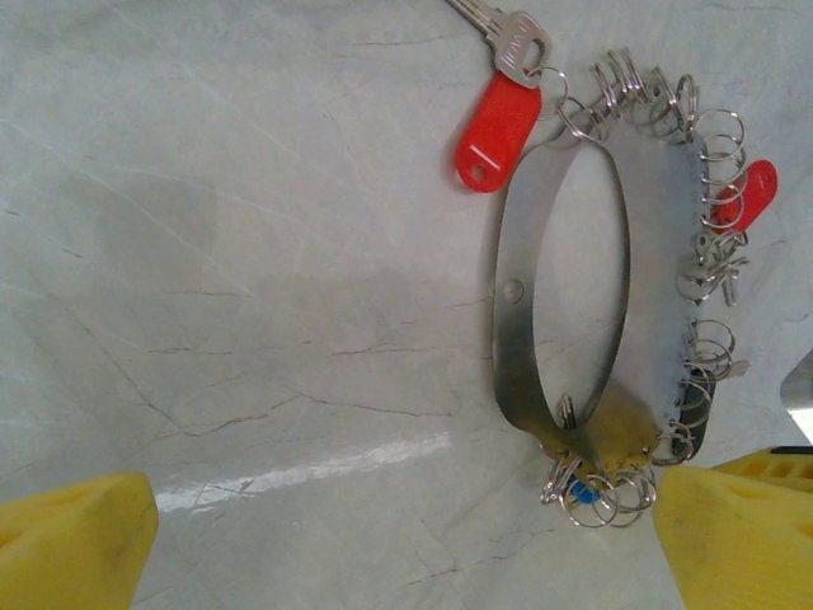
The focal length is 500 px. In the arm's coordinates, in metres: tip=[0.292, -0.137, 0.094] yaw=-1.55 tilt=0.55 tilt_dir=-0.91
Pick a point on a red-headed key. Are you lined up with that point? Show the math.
Red-headed key: pixel (497, 128)
Where the gripper would land: (297, 387)
Gap right in the picture ≈ 0.071 m
Gap up in the picture ≈ 0.085 m
Picture right, in the arm's axes = (cos(yaw), sin(yaw)) = (cos(-1.55), sin(-1.55)) = (0.021, -1.000)
Picture up, in the arm's axes = (-sin(yaw), cos(yaw)) = (1.000, 0.021)
Move = gap right × picture right + gap up × picture up = 0.071 × (0.021, -1.000) + 0.085 × (1.000, 0.021) = (0.086, -0.069) m
Goal = tip + move = (0.292, -0.137) + (0.086, -0.069) = (0.378, -0.206) m
Length of the move = √(0.086² + (-0.069)²) = 0.110 m
Lined up (within 0.02 m)? 0.110 ≥ 0.02, so no
